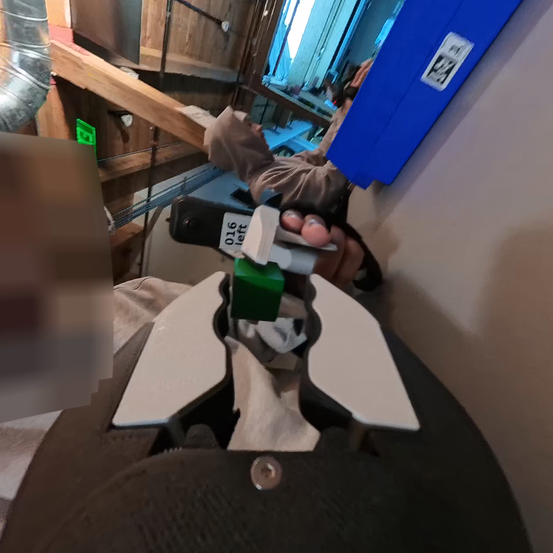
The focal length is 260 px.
[request] How far does the camera sit from the cube near (257, 296)? [cm]
[reply] 13.5 centimetres.
[request] What depth does the camera see the blue bin near (430, 79) at? [cm]
[reply] 32.1 centimetres.
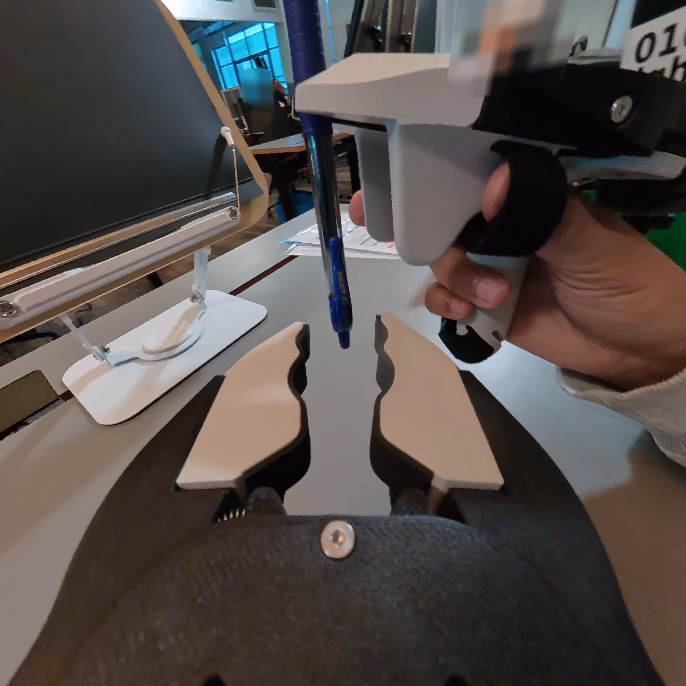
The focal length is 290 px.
[request] How far does the camera sit from the white stand near (163, 345)? [cm]
[reply] 36.2 centimetres.
[request] What depth does the camera see the blue pen near (326, 222) at? [cm]
[reply] 11.2 centimetres.
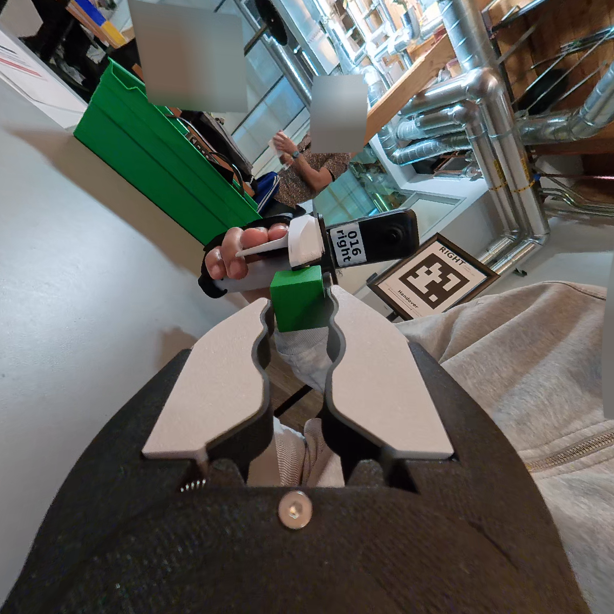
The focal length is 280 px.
[request] How far does the camera sit from the pale grey table near (36, 272)? [cm]
[reply] 16.8 centimetres.
[request] What depth does the camera see pixel (568, 334) at? [cm]
[reply] 30.0 centimetres.
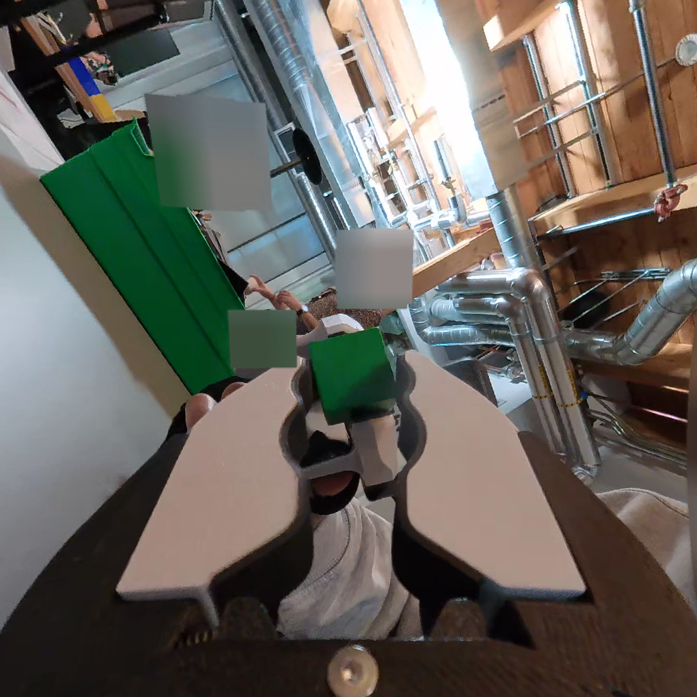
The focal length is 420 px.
[request] How far does the camera sit from the green panel near (139, 253)? [cm]
[reply] 44.1 centimetres.
[request] What depth does the camera see the cube near (349, 381) at? [cm]
[reply] 13.3 centimetres.
